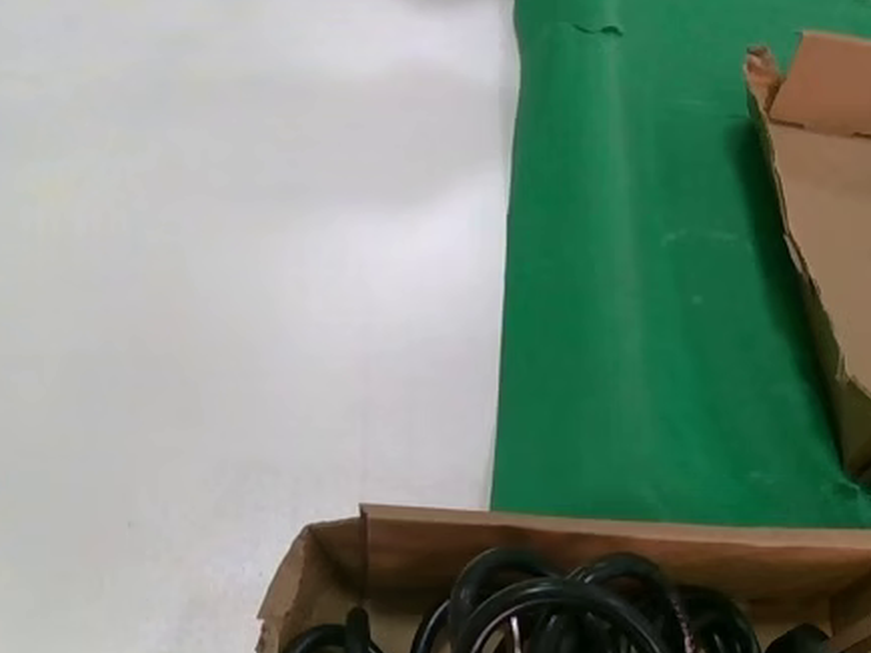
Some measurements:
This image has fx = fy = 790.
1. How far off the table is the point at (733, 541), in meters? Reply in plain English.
It's 0.060 meters up.
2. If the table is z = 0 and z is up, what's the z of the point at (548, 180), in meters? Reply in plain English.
It's 0.017 meters up.
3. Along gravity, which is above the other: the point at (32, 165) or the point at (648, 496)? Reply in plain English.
The point at (648, 496) is higher.
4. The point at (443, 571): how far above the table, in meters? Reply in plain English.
Its height is 0.033 meters.
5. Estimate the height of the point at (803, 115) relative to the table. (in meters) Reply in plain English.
It's 0.019 meters up.
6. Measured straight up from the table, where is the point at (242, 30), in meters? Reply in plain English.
Its height is 0.000 meters.
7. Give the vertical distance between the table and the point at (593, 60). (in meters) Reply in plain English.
Its height is 0.033 meters.
